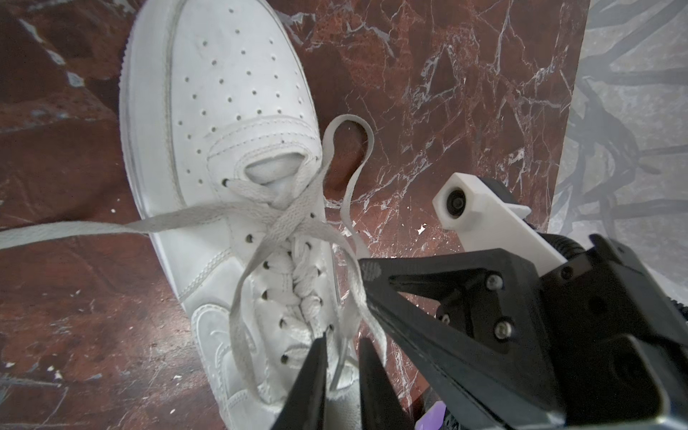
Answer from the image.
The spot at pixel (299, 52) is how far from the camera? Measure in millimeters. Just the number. 172
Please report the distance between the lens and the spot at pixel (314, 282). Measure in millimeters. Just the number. 112
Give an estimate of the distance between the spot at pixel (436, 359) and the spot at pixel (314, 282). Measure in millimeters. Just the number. 58
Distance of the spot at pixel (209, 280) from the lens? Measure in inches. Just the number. 4.6
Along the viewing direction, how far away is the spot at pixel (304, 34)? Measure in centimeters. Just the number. 17.2
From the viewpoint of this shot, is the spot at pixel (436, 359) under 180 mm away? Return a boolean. True
